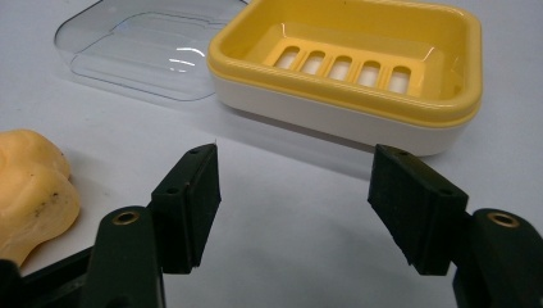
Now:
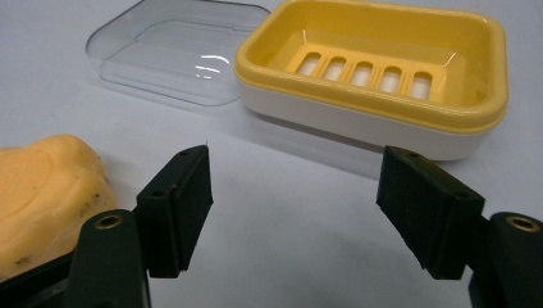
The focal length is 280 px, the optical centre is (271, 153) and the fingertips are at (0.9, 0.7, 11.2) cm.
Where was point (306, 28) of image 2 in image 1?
[285, 22]
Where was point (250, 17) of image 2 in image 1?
[226, 9]
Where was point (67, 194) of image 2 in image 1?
[20, 193]
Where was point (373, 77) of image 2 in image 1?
[352, 71]
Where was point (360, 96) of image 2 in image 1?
[338, 91]
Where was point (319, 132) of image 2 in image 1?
[296, 128]
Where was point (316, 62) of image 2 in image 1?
[295, 56]
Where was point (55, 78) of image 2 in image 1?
[22, 71]
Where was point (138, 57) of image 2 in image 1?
[112, 50]
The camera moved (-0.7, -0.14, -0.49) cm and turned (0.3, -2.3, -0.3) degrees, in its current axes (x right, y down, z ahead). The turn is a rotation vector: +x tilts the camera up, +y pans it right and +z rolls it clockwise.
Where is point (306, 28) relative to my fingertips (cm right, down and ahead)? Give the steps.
Match in image 1: (285, 22)
Lens distortion: small
Without the rotation = (285, 22) rotated by (-0.3, 2.3, 0.3) degrees = (297, 24)
Shift in x = 297 - 306 = -9 px, too small to triangulate
Depth ~ 19.4 cm
Right of the camera = (x - centre x) * depth / focal length = (306 - 271) * 19.4 / 280 = 2.4 cm
Down from the camera = (y - centre y) * depth / focal length = (28 - 153) * 19.4 / 280 = -8.7 cm
Offset = (right, down, depth) - fingertips = (2.4, -8.7, 19.4) - (0.9, 0.7, 11.2) = (1.5, -9.4, 8.2) cm
Is that point where the fingertips would close? no
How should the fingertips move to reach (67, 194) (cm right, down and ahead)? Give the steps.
Match in image 1: (20, 193)
Lens distortion: small
Without the rotation = (20, 193) rotated by (-0.3, 2.3, 0.3) degrees = (39, 192)
Shift in x = 39 - 67 = -28 px
Pixels from centre = 39 - 271 = -232 px
Depth = (focal length * move right - pixels from centre * move ahead) / shift = (280 * (-0.7) - (-232) * (-0.49)) / (-28) = (-196 - 113.68) / (-28) = -309.68 / (-28) = 11.1 cm
Right of the camera = (x - centre x) * depth / focal length = (67 - 271) * 11.1 / 280 = -8.1 cm
Down from the camera = (y - centre y) * depth / focal length = (194 - 153) * 11.1 / 280 = 1.6 cm
Offset = (right, down, depth) - fingertips = (-8.1, 1.6, 11.1) - (0.9, 0.7, 11.2) = (-9.0, 0.9, -0.1) cm
Is that point where the fingertips would close? no
